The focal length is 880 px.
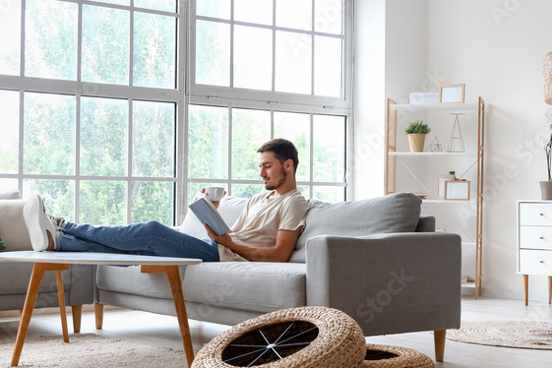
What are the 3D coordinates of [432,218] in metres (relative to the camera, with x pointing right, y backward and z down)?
(0.69, -3.85, 0.15)

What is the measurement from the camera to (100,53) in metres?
5.80

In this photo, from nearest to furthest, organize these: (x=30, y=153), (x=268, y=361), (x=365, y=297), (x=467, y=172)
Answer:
(x=268, y=361), (x=365, y=297), (x=30, y=153), (x=467, y=172)

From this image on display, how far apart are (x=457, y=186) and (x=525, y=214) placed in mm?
882

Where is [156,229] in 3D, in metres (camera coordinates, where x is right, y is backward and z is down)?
(-0.50, -3.71, 0.19)

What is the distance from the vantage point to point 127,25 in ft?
19.4

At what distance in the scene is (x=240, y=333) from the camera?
285 cm

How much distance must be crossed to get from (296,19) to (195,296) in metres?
3.70

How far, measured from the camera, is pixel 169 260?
3.10m

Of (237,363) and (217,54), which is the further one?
(217,54)

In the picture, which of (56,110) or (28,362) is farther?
(56,110)

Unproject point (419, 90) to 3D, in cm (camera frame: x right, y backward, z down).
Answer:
(119, -722, -78)

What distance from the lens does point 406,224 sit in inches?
144

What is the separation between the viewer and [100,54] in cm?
580

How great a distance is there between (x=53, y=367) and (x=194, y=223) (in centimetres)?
144

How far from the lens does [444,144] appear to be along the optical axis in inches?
278

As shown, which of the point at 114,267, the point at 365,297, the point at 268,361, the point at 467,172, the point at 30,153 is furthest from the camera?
the point at 467,172

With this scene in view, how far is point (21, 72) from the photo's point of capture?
5464mm

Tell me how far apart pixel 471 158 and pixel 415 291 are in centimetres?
366

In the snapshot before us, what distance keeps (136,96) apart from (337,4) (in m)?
2.11

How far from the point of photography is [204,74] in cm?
631

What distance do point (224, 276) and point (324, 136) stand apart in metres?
3.66

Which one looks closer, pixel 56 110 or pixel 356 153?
pixel 56 110
